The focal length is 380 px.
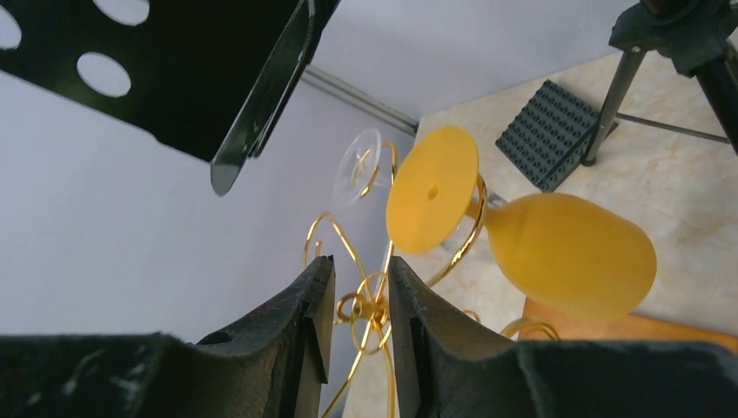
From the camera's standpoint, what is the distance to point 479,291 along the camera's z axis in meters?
0.60

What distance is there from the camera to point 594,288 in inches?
9.24

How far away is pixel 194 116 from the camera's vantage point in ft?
0.63

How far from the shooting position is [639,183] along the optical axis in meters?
0.45

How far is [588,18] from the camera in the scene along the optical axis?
19.35 inches

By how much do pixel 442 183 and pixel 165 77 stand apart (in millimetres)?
146

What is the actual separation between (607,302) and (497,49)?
0.48 m

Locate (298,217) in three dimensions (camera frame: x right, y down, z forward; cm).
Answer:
(-15.3, 1.2, 81.3)

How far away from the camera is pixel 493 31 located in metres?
0.56

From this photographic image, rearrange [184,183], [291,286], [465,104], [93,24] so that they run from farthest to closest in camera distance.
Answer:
[465,104]
[184,183]
[93,24]
[291,286]

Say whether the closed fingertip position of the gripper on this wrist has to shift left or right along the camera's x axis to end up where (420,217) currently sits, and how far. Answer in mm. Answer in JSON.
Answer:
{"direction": "right", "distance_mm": 32}

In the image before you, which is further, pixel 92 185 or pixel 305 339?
pixel 92 185

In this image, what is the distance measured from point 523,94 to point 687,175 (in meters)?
0.30

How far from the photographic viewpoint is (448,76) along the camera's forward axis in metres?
0.71

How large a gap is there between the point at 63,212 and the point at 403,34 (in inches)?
24.97

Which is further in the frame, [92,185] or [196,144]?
[92,185]

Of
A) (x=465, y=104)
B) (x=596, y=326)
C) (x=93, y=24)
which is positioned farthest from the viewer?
(x=465, y=104)

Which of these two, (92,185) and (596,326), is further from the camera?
(92,185)

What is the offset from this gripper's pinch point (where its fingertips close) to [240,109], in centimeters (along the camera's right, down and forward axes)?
(-6.1, -7.2, 4.0)

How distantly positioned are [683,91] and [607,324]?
0.28 metres

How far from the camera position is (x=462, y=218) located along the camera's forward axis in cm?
18.7

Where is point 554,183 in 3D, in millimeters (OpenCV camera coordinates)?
(264, -40, 533)

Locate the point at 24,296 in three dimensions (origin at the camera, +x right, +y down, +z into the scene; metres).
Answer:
(-0.546, 0.135, 0.590)

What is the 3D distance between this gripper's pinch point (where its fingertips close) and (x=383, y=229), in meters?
0.77

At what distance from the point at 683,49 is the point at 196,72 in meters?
0.24

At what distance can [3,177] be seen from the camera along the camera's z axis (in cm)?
57.5

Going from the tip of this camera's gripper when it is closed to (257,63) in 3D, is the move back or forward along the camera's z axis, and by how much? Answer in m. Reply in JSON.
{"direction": "forward", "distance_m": 0.020}
